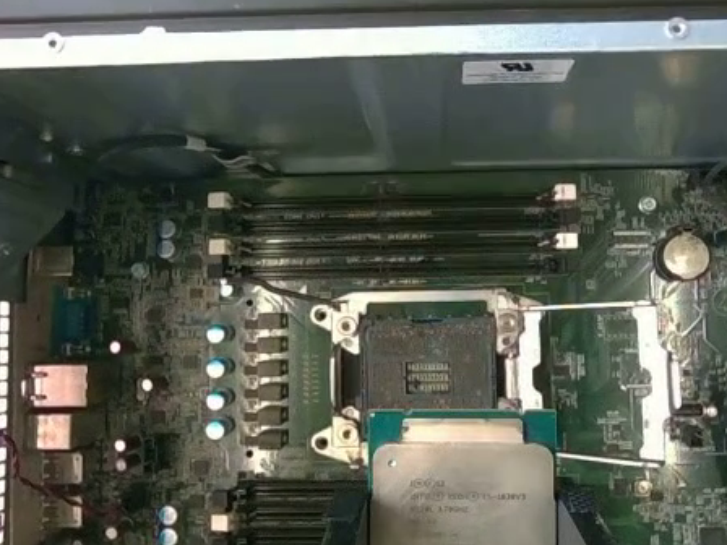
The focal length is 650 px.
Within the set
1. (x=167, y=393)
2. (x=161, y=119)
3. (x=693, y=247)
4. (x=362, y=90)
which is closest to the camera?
(x=362, y=90)

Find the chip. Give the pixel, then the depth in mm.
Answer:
(461, 519), 151 mm

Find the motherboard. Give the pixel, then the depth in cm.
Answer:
[150, 357], 29.5 cm

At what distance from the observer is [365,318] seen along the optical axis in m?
0.284

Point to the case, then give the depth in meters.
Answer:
(393,98), 0.198 meters

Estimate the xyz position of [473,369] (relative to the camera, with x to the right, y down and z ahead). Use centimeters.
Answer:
(4.7, 4.2, 27.5)

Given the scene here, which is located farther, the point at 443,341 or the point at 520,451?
the point at 443,341

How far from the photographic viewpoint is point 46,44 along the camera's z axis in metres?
0.149

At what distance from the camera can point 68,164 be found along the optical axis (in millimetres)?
254

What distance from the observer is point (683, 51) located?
13.5cm

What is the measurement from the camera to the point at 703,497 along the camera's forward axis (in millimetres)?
265

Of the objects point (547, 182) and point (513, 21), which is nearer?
point (513, 21)

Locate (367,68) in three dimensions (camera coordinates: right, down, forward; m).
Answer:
(0.001, -0.056, 0.176)

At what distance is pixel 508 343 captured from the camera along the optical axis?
0.273 metres

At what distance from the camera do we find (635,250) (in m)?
0.275

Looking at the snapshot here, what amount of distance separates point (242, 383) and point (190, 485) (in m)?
0.050

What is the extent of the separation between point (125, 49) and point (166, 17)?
1.2cm

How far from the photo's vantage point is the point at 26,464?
0.270m

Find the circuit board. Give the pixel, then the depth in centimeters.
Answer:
(669, 536), 26.5 centimeters

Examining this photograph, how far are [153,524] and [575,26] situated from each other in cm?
26.3

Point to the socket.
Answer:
(429, 365)

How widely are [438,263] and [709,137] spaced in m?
0.120
